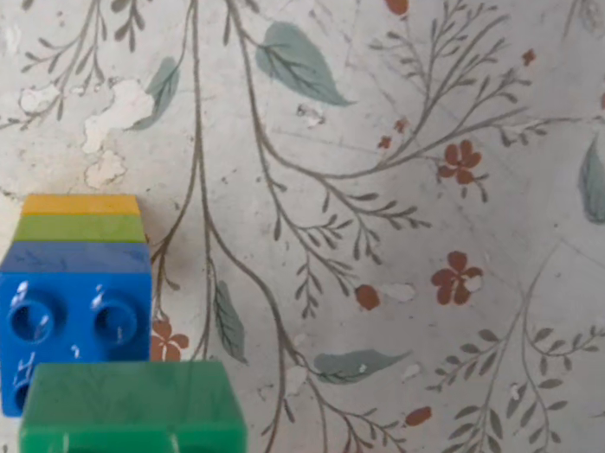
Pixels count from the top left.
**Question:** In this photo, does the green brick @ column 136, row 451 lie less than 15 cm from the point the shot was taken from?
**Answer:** yes

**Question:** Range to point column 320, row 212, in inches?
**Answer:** 7.4 in

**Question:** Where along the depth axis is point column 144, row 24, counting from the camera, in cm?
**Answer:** 15.4 cm

